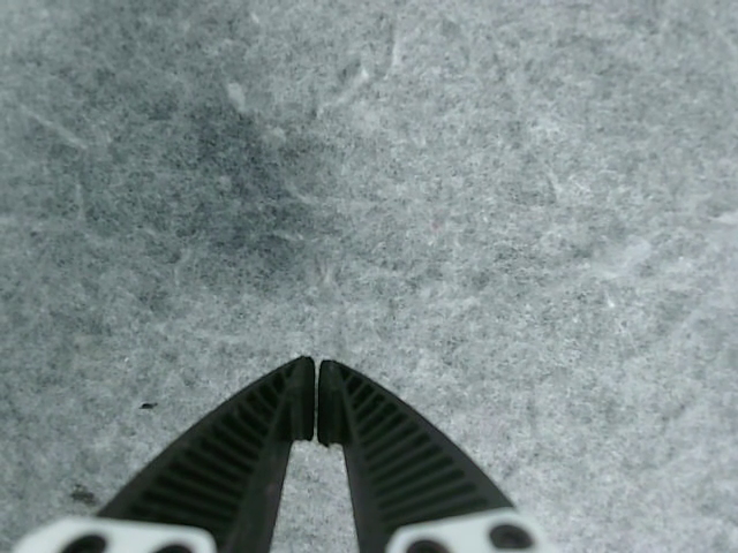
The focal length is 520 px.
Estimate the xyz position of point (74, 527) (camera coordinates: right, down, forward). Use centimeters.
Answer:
(-4.2, 3.5, 7.1)

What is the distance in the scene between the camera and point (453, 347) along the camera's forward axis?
0.16 m

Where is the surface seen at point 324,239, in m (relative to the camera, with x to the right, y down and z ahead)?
(-0.016, -0.011, 0.157)

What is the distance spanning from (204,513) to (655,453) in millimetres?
139

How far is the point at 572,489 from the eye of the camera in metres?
0.16

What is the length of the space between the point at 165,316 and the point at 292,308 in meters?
0.04

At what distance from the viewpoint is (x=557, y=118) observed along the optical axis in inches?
6.06

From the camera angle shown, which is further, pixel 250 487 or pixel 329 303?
pixel 329 303

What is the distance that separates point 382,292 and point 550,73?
0.267ft

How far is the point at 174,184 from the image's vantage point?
0.515ft

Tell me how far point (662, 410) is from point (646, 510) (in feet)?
0.10

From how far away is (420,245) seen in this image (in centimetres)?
15.7

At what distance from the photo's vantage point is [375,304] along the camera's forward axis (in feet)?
0.52

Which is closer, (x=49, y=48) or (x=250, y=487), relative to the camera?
(x=250, y=487)

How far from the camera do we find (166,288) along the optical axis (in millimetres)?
160

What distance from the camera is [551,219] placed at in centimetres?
15.6

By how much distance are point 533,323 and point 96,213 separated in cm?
13.7

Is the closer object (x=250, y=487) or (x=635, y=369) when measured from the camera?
(x=250, y=487)

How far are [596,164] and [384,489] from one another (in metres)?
0.12

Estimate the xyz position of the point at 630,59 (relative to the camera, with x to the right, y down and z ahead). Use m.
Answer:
(0.074, -0.064, 0.153)

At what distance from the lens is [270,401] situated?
11.1 centimetres
